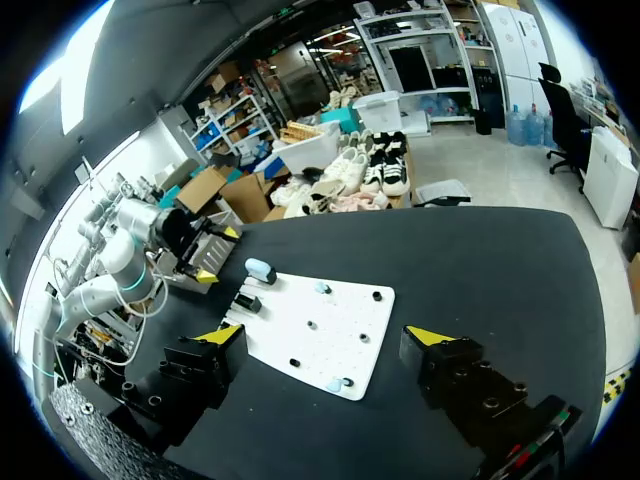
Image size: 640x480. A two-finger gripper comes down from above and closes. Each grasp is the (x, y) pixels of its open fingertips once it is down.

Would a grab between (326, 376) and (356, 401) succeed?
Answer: Yes

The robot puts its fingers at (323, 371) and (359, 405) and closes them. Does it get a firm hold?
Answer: Yes

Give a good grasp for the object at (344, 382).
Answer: [[332, 376], [354, 395]]

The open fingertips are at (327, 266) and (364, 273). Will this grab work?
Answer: No

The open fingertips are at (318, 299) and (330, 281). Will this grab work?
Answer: Yes

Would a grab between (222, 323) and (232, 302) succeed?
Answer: No

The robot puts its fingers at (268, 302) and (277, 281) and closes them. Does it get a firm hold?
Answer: No

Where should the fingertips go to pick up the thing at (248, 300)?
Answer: [[240, 314], [252, 294]]

